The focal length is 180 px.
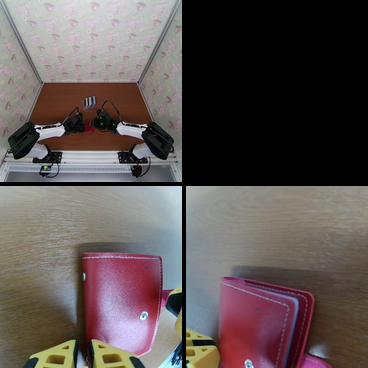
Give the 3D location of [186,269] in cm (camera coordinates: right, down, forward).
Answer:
(-10.8, -0.9, 20.0)

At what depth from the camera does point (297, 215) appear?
0.119m

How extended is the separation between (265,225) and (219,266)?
0.198ft

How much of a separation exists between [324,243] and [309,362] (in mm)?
78

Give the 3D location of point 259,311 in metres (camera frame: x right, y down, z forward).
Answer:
(-0.010, 0.022, 0.112)

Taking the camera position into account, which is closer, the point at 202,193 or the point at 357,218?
the point at 357,218

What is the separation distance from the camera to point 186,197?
0.203 m

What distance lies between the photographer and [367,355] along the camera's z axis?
93 millimetres

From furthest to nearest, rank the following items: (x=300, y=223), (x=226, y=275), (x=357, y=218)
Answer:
(x=226, y=275)
(x=300, y=223)
(x=357, y=218)

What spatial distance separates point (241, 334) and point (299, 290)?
5.2 centimetres

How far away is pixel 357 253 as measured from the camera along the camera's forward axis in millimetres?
99

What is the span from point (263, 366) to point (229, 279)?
0.226ft

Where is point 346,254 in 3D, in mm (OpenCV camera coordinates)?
(42, -13, 103)

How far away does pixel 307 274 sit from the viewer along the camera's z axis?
117 mm

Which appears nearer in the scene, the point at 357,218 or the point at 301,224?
the point at 357,218

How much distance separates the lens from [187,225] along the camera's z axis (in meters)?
0.198

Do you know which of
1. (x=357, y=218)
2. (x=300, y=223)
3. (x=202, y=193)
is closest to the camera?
(x=357, y=218)

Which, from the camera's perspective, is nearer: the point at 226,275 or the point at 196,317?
the point at 226,275

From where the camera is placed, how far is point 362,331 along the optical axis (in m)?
0.097

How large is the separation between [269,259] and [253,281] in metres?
0.020

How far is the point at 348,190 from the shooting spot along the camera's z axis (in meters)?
0.098

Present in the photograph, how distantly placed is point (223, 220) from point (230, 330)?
0.099m

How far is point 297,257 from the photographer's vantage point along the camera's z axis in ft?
0.397
